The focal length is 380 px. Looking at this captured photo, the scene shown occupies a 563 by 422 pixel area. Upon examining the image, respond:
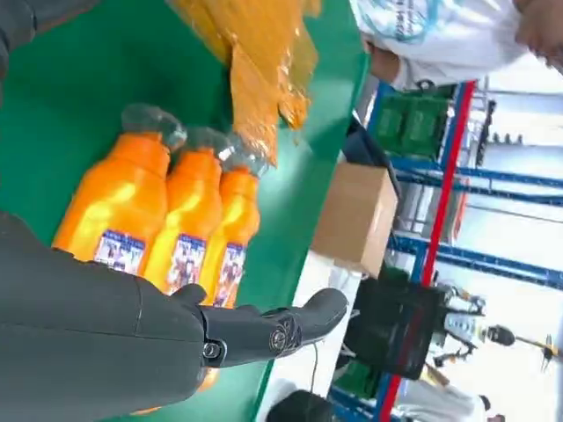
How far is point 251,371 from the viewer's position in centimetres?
72.8

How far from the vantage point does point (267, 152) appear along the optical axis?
519 mm

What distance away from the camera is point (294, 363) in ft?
3.014

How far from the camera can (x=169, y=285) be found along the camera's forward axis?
1.221ft
